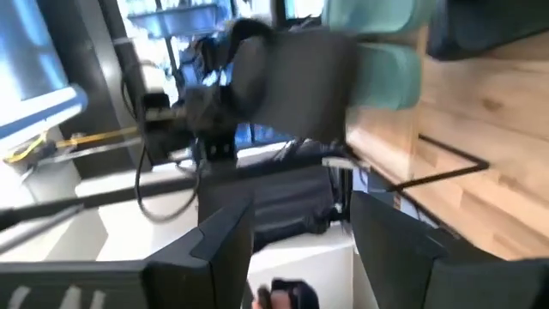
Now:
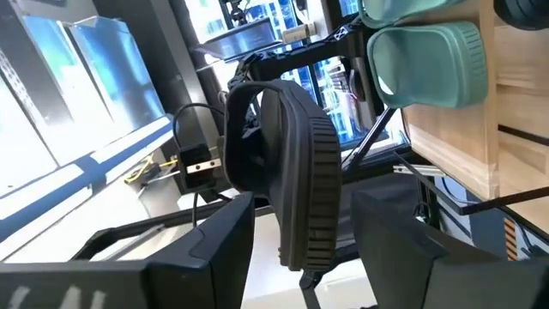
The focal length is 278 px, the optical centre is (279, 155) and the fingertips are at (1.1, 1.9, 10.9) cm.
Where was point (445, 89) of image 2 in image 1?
[392, 93]
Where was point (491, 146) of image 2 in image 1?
[413, 141]
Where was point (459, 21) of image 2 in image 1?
[402, 45]
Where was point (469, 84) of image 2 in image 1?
[409, 92]
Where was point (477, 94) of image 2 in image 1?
[411, 101]
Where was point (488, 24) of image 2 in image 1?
[422, 52]
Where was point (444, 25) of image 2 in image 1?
[392, 46]
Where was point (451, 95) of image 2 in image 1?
[396, 97]
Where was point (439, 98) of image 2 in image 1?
[386, 98]
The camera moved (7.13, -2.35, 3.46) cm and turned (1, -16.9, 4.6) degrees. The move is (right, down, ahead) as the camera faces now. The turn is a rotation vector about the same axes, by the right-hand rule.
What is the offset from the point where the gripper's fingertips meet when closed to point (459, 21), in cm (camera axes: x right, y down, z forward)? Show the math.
In image 1: (402, 45)
Lens distortion: small
Without the rotation = (402, 45) rotated by (-1, 16.9, -4.6) degrees = (505, 14)
Disparity in x = 505 - 459 = 46 px
Pixels from centre = 505 - 279 = 226 px
Depth = (focal length * move right - pixels from centre * move ahead) / disparity = (278 * 7.13 - 226 * 3.46) / 46 = (1982.14 - 781.96) / 46 = 1200.18 / 46 = 26.1 cm
Right of the camera ~ 17.0 cm
Down from the camera ~ -12.7 cm
From the fingertips = (right, down, depth) - fingertips = (17.0, -12.7, 26.1) - (1.1, 1.9, 10.9) = (15.9, -14.6, 15.2) cm
If I closed now, would that point be between the fingertips? no
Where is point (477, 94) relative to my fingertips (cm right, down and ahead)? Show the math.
In image 1: (411, 101)
Lens distortion: small
Without the rotation = (411, 101) rotated by (-1, 16.9, -4.6) degrees = (525, 79)
Disparity in x = 525 - 477 = 48 px
Pixels from centre = 525 - 279 = 246 px
Depth = (focal length * move right - pixels from centre * move ahead) / disparity = (278 * 7.13 - 246 * 3.46) / 48 = (1982.14 - 851.16) / 48 = 1130.98 / 48 = 23.6 cm
Right of the camera ~ 17.0 cm
Down from the camera ~ -5.2 cm
From the fingertips = (right, down, depth) - fingertips = (17.0, -5.2, 23.6) - (1.1, 1.9, 10.9) = (15.9, -7.1, 12.7) cm
If I closed now, would that point be between the fingertips? no
